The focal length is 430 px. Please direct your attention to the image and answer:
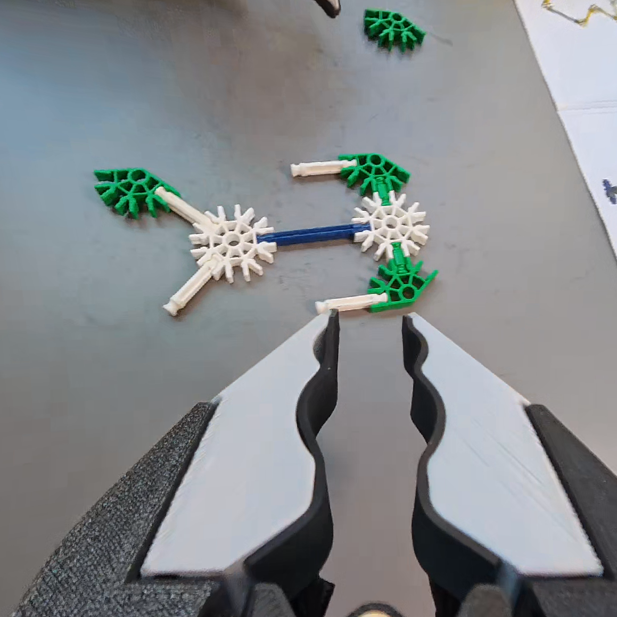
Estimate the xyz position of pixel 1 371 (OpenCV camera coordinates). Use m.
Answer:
(-0.120, 0.029, 0.193)

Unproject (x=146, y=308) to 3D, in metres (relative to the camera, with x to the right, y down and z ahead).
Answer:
(-0.068, 0.003, 0.204)

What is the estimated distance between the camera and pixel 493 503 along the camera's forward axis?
0.065m

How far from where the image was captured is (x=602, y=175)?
0.766 ft

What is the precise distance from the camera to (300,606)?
151 mm

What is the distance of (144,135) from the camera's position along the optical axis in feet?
0.798

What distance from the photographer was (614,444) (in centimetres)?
17.1

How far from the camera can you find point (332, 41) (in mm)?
272

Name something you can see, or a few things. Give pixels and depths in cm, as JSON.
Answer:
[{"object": "grey table", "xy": [2, 102], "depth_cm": 25.1}, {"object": "toy assembly", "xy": [306, 235], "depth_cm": 21.3}, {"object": "loose green connector", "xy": [393, 29], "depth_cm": 26.8}]

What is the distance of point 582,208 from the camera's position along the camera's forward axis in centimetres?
22.5

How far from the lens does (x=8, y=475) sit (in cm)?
17.6
